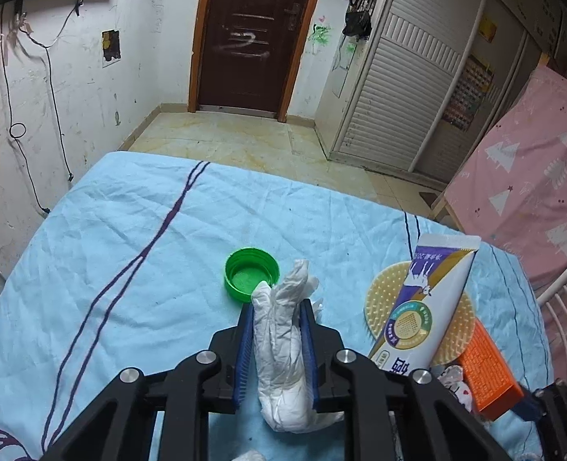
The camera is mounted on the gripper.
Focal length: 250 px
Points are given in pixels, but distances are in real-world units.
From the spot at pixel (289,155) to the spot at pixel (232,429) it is 1.81 m.
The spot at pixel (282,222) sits 0.19 m from the camera.
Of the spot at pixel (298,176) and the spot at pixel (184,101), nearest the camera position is the spot at pixel (298,176).
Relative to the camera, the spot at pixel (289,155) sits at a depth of 1.78 m.
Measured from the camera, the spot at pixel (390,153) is 1.82 m away.
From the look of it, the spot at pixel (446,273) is 0.11 m from the camera.
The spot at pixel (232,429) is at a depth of 0.09 m.
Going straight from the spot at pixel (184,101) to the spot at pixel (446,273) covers 2.42 m.
